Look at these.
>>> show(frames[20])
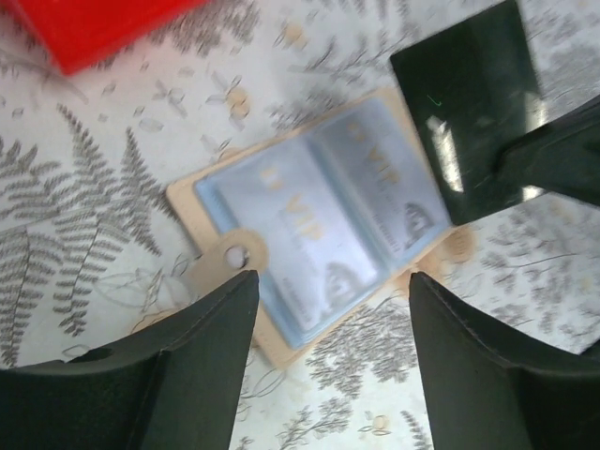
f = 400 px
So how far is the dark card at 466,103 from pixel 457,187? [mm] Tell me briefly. About 38mm.
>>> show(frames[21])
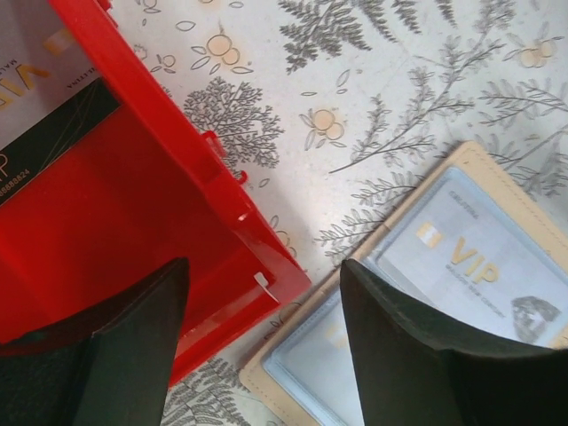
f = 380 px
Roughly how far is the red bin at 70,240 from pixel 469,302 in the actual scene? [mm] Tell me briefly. Roughly 192mm.
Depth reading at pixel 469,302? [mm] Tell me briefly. Looks like 184mm.
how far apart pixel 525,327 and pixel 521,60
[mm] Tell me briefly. It's about 130mm.
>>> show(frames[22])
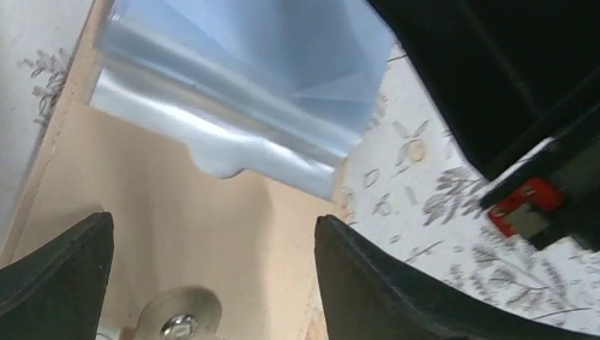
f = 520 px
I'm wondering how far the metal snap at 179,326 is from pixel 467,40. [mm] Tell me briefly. Just about 119mm.
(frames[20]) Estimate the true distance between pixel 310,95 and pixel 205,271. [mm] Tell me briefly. Around 122mm, point to point.
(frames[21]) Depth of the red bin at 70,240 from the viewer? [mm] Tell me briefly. It's about 175mm away.
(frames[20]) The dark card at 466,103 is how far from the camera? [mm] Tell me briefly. Depth: 164mm.
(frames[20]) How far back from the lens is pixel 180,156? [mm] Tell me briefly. The camera is 205mm from pixel 180,156.
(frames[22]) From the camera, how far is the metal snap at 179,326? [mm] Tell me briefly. Depth: 162mm.
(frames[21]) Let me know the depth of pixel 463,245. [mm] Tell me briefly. Its depth is about 183mm.
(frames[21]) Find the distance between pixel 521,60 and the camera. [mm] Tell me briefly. Roughly 190mm.
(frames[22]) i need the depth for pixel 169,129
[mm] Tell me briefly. 160mm.
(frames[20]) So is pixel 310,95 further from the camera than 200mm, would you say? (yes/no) yes
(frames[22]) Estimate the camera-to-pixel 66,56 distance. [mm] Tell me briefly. It's about 146mm away.
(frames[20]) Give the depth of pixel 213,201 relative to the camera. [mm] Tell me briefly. I'd estimate 200mm.
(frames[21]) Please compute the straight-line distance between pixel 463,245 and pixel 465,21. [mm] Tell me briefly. The distance is about 108mm.
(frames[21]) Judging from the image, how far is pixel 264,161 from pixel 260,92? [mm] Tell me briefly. Roughly 33mm.
